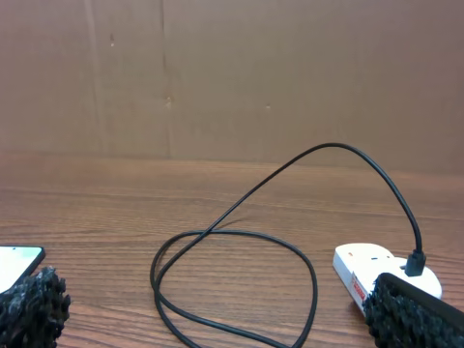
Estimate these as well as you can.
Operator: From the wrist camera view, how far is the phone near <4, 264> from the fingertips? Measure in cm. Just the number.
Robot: 36
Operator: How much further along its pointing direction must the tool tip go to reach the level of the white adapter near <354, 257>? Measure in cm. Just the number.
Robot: 20
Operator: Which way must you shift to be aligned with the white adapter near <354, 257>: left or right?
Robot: right
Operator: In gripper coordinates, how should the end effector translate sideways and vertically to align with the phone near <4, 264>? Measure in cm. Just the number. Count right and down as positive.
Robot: -25, 17
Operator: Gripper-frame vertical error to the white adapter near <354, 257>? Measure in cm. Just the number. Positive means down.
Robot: 15
